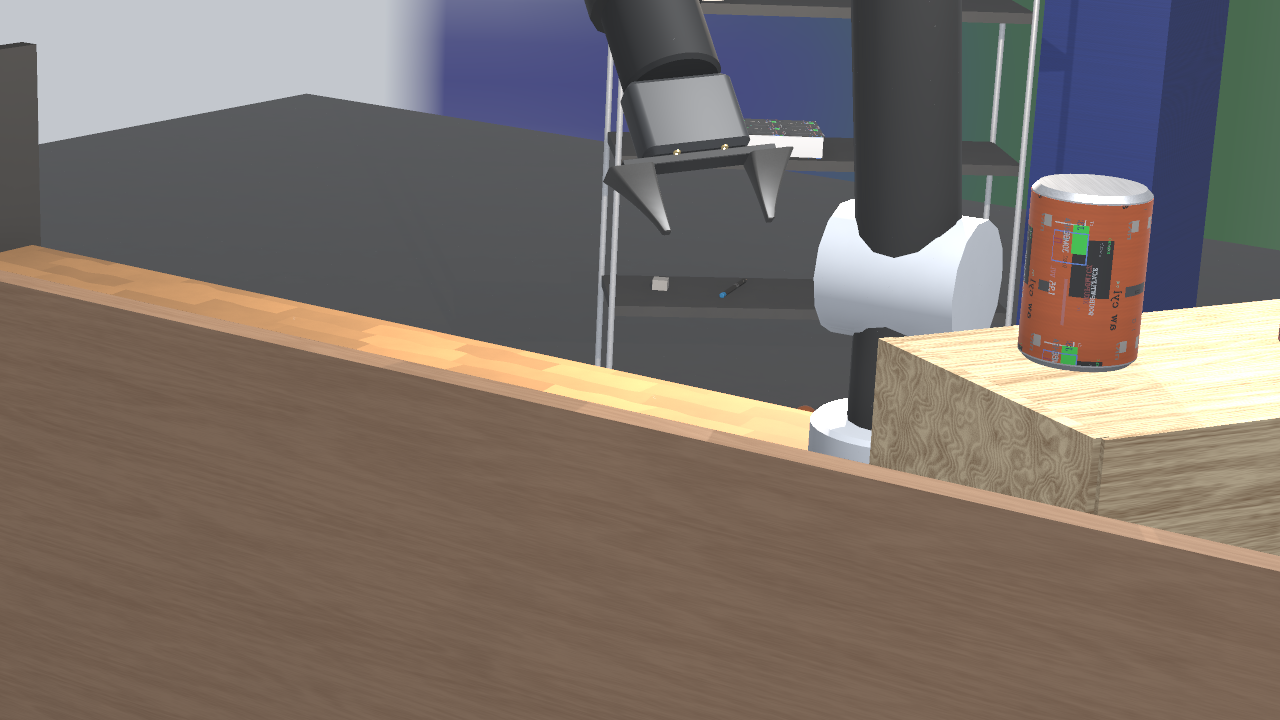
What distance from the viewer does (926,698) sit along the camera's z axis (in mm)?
1211

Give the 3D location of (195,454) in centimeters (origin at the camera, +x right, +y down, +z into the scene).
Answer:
(-25.9, 5.5, 143.6)

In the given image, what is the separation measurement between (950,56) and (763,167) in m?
0.257

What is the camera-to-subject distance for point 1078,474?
4.565 ft

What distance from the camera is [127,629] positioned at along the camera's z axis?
1496 millimetres

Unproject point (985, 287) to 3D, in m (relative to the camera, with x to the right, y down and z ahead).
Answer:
(0.270, -0.057, 1.927)

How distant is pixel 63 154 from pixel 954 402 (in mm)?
5543

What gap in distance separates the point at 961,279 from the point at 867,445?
14.9 centimetres

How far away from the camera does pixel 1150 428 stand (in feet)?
4.597

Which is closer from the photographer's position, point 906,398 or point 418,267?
point 906,398

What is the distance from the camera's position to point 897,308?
1.893 metres

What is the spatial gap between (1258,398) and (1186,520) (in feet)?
0.332

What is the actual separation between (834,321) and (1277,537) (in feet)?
1.783

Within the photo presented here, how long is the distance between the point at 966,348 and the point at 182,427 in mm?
487

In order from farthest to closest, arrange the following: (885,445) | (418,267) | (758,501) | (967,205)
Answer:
(967,205)
(418,267)
(885,445)
(758,501)

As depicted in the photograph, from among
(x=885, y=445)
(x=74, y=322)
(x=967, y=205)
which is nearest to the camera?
(x=74, y=322)

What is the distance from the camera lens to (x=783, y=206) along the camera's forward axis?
6490 mm

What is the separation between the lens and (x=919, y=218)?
187.2 cm

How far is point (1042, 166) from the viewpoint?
13.785ft

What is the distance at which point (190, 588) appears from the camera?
1.461m

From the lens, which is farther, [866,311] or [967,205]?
[967,205]

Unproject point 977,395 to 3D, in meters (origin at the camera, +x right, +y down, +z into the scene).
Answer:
(0.201, 0.021, 1.472)

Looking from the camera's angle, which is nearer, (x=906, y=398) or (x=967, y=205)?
(x=906, y=398)
